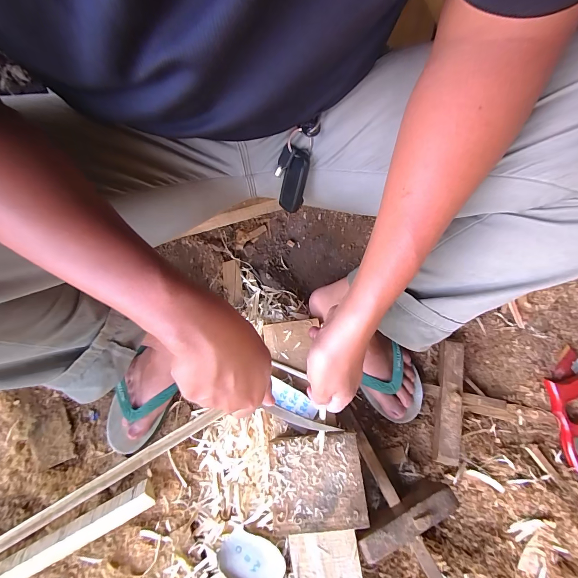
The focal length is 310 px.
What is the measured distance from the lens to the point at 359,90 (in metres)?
0.32

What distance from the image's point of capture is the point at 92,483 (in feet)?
1.59

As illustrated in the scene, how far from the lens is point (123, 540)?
453mm

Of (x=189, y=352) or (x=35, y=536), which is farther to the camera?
(x=35, y=536)

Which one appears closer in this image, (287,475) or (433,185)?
(433,185)

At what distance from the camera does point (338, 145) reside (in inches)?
13.57

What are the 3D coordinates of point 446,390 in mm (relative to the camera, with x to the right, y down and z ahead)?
(252, 162, 494)

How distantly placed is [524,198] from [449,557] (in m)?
0.52

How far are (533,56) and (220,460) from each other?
57.2 centimetres

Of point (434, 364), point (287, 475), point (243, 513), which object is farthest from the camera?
point (434, 364)

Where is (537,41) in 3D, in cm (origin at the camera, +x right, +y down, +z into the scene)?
(16.0, -16.0, 19.9)

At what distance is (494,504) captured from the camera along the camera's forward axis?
48.0 cm

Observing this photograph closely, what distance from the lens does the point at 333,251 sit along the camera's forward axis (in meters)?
0.64

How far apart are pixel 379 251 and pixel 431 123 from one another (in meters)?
0.10

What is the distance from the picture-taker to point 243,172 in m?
0.38

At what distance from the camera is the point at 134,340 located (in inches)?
16.83

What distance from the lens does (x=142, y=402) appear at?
518 mm

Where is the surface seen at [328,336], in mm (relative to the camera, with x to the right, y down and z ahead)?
(38, 45, 294)

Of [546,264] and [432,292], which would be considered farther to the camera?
[432,292]

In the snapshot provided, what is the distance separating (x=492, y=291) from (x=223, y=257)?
45.1 cm

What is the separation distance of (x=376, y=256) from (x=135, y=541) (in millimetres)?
527

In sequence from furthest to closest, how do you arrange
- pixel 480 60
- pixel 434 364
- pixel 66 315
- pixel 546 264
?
pixel 434 364 → pixel 66 315 → pixel 546 264 → pixel 480 60

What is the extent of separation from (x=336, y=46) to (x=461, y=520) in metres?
0.64
